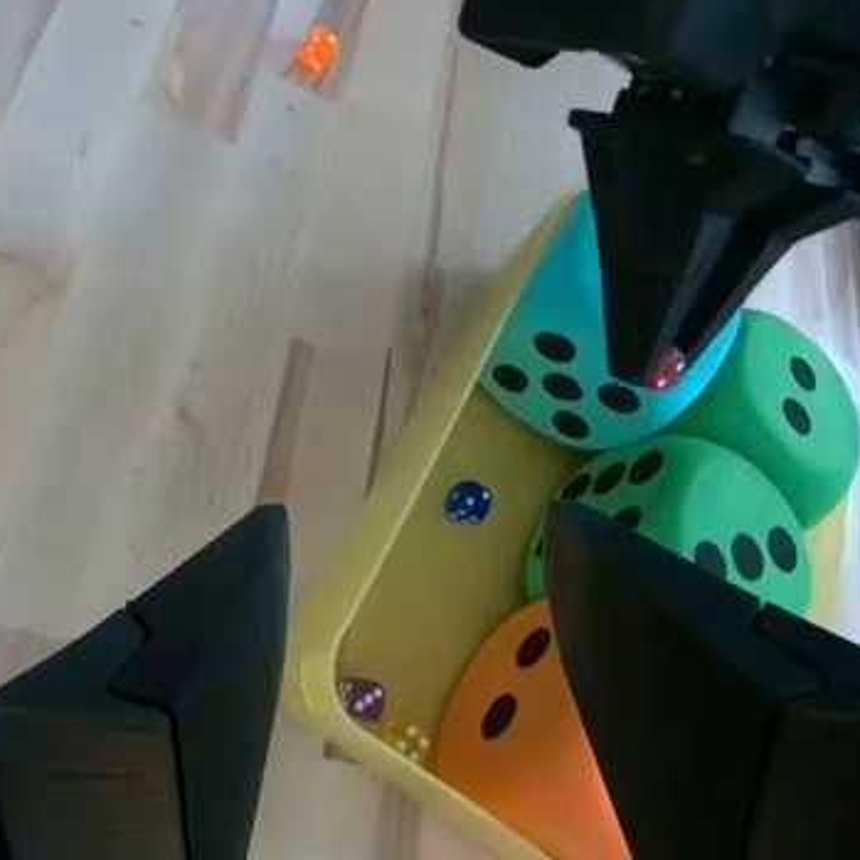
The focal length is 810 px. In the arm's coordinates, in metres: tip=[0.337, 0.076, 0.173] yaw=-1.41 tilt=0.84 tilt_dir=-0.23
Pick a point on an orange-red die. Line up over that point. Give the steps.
Orange-red die: at (513, 757)
Where the gripper would land: (164, 676)
Offset right in the picture ≈ 0.099 m
Offset up in the picture ≈ -0.025 m
Picture right, in the arm's axes = (cos(yaw), sin(yaw)) = (cos(-1.41), sin(-1.41)) = (0.160, -0.987)
Picture up, in the arm's axes = (-sin(yaw), cos(yaw)) = (0.987, 0.160)
Move = offset right × picture right + offset up × picture up = 0.099 × (0.160, -0.987) + (-0.025) × (0.987, 0.160) = (-0.009, -0.102) m
New position = tip + move = (0.337, 0.076) + (-0.009, -0.102) = (0.328, -0.026) m
Length of the move = √((-0.009)² + (-0.102)²) = 0.102 m
Lined up before the move (within 0.02 m)? 0.102 ≥ 0.02, so no
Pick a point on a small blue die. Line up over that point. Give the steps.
Small blue die: at (469, 501)
Where the gripper would land: (164, 676)
Offset right in the picture ≈ 0.119 m
Offset up in the picture ≈ 0.074 m
Picture right, in the arm's axes = (cos(yaw), sin(yaw)) = (cos(-1.41), sin(-1.41)) = (0.160, -0.987)
Picture up, in the arm's axes = (-sin(yaw), cos(yaw)) = (0.987, 0.160)
Move = offset right × picture right + offset up × picture up = 0.119 × (0.160, -0.987) + 0.074 × (0.987, 0.160) = (0.092, -0.106) m
New position = tip + move = (0.337, 0.076) + (0.092, -0.106) = (0.429, -0.030) m
Length of the move = √(0.092² + (-0.106)²) = 0.140 m
Lined up before the move (within 0.02 m)? 0.140 ≥ 0.02, so no
